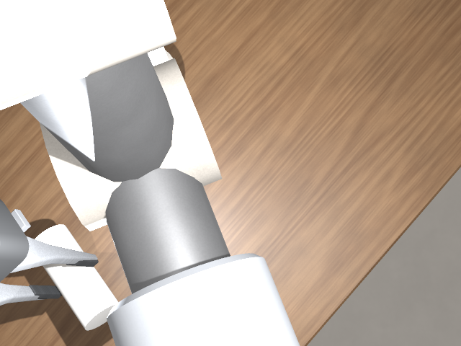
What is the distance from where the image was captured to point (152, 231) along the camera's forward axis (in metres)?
0.321

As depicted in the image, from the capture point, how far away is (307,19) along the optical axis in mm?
698

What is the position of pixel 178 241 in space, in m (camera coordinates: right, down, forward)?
(-0.022, 0.029, 0.319)

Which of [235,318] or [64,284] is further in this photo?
[64,284]

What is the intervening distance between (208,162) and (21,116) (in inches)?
15.77

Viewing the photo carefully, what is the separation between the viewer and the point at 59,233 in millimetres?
565

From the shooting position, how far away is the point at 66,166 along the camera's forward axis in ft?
1.064

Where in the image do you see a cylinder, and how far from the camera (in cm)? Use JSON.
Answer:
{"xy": [78, 282], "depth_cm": 54.8}

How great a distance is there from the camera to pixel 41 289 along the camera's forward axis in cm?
54.2

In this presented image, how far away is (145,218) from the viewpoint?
32.3cm

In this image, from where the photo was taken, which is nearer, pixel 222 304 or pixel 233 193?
pixel 222 304

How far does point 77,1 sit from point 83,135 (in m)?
0.090

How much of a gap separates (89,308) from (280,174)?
0.225 meters

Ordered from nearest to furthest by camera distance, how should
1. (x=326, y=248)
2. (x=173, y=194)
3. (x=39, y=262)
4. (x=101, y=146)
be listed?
1. (x=101, y=146)
2. (x=173, y=194)
3. (x=39, y=262)
4. (x=326, y=248)

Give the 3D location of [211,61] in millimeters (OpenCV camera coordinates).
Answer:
(-18, -102, 695)

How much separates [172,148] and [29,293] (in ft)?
0.810

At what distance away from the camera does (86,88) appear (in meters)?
0.225

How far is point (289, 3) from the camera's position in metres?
0.700
